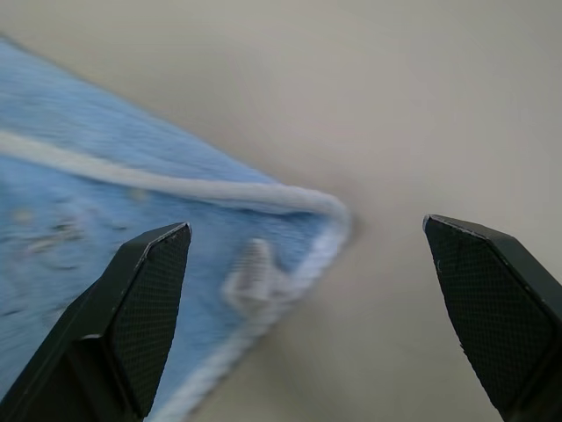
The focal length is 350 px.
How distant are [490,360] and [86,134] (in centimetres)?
16.5

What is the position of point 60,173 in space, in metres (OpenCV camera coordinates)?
(-0.091, -0.016, 0.145)

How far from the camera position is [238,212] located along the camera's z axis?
13.9 centimetres

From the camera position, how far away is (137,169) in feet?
0.48

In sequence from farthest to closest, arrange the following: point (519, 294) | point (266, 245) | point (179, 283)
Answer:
1. point (266, 245)
2. point (179, 283)
3. point (519, 294)

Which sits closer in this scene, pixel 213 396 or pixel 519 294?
pixel 519 294

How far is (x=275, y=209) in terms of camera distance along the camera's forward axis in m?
0.14

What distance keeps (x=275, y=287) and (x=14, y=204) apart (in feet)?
0.36

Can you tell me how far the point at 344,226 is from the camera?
14.0cm

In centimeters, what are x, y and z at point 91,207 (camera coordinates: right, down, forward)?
(-7.5, -0.1, 14.0)

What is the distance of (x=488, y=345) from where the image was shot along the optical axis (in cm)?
7.2

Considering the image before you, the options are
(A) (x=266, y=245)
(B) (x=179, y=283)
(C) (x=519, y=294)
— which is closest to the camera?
(C) (x=519, y=294)

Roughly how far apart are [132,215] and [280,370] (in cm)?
8.2

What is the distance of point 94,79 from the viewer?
0.17m

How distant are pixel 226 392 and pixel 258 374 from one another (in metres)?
0.01

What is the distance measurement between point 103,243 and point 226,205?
50mm

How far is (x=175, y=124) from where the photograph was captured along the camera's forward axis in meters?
0.16

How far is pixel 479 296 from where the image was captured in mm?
75

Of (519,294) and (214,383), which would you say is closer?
(519,294)

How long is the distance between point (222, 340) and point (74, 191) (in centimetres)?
8.7

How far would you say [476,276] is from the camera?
76 millimetres

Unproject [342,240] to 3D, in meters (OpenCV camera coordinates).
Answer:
(0.026, 0.012, 0.138)
